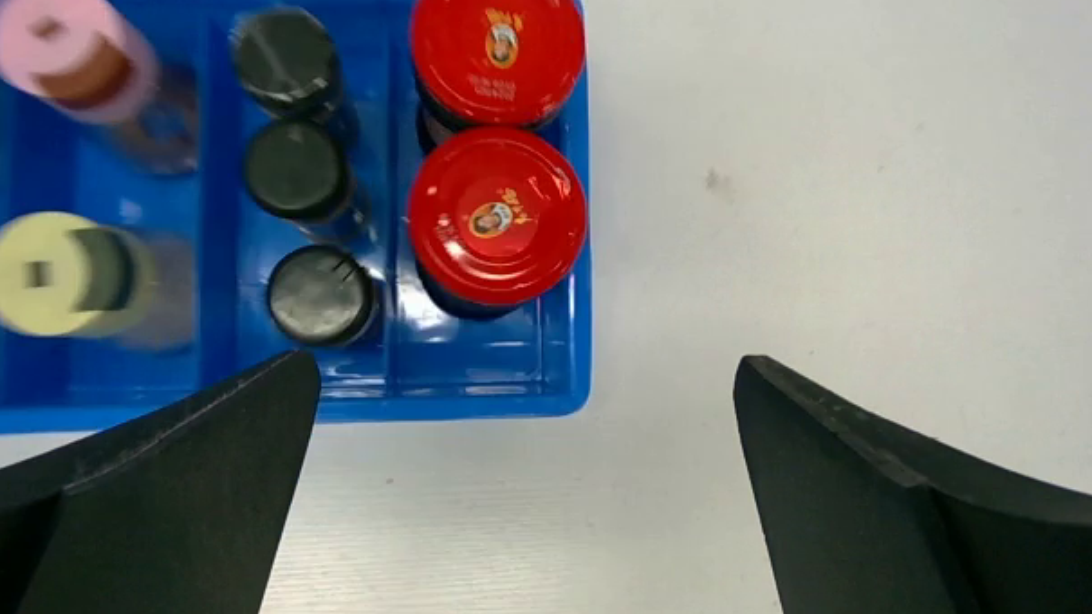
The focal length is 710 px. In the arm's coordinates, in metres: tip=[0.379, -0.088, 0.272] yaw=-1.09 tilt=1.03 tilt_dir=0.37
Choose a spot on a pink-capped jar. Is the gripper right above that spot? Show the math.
Pink-capped jar: at (60, 44)
Spot straight below the gripper: (463, 378)
Gap right in the image ≈ -0.161 m
Gap up in the image ≈ 0.124 m
Image right, in the arm's axes = (cos(yaw), sin(yaw)) = (cos(-1.09), sin(-1.09)) = (0.462, -0.887)
Image up, in the arm's axes = (-sin(yaw), cos(yaw)) = (0.887, 0.462)
Move = gap right · image right + gap up · image up = -0.161 · (0.462, -0.887) + 0.124 · (0.887, 0.462) = (0.036, 0.200) m
Goal = tip + move = (0.379, -0.088) + (0.036, 0.200) = (0.415, 0.112) m
Distance to move = √(0.036² + 0.200²) = 0.203 m
Lined up (within 0.02 m)? 0.203 ≥ 0.02, so no
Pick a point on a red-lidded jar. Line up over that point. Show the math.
Red-lidded jar: at (497, 210)
Spot straight below the gripper: (463, 378)
Gap right in the image ≈ 0.003 m
Gap up in the image ≈ 0.058 m
Image right, in the arm's axes = (cos(yaw), sin(yaw)) = (cos(-1.09), sin(-1.09)) = (0.462, -0.887)
Image up, in the arm's axes = (-sin(yaw), cos(yaw)) = (0.887, 0.462)
Move = gap right · image right + gap up · image up = 0.003 · (0.462, -0.887) + 0.058 · (0.887, 0.462) = (0.053, 0.024) m
Goal = tip + move = (0.379, -0.088) + (0.053, 0.024) = (0.432, -0.064) m
Distance to move = √(0.053² + 0.024²) = 0.058 m
Lined up before the move (within 0.02 m)? 0.058 ≥ 0.02, so no
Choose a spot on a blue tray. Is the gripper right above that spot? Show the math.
Blue tray: at (434, 365)
Spot straight below the gripper: (463, 378)
Gap right in the image ≈ -0.016 m
Gap up in the image ≈ 0.007 m
Image right, in the arm's axes = (cos(yaw), sin(yaw)) = (cos(-1.09), sin(-1.09)) = (0.462, -0.887)
Image up, in the arm's axes = (-sin(yaw), cos(yaw)) = (0.887, 0.462)
Move = gap right · image right + gap up · image up = -0.016 · (0.462, -0.887) + 0.007 · (0.887, 0.462) = (-0.001, 0.017) m
Goal = tip + move = (0.379, -0.088) + (-0.001, 0.017) = (0.378, -0.071) m
Distance to move = √((-0.001)² + 0.017²) = 0.017 m
Lined up (within 0.02 m)? 0.017 < 0.02, so yes
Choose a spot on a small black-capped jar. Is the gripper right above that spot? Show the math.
Small black-capped jar: at (296, 170)
Spot straight below the gripper: (463, 378)
Gap right in the image ≈ -0.073 m
Gap up in the image ≈ 0.080 m
Image right, in the arm's axes = (cos(yaw), sin(yaw)) = (cos(-1.09), sin(-1.09)) = (0.462, -0.887)
Image up, in the arm's axes = (-sin(yaw), cos(yaw)) = (0.887, 0.462)
Move = gap right · image right + gap up · image up = -0.073 · (0.462, -0.887) + 0.080 · (0.887, 0.462) = (0.037, 0.102) m
Goal = tip + move = (0.379, -0.088) + (0.037, 0.102) = (0.416, 0.014) m
Distance to move = √(0.037² + 0.102²) = 0.109 m
Lined up (within 0.02 m)? 0.109 ≥ 0.02, so no
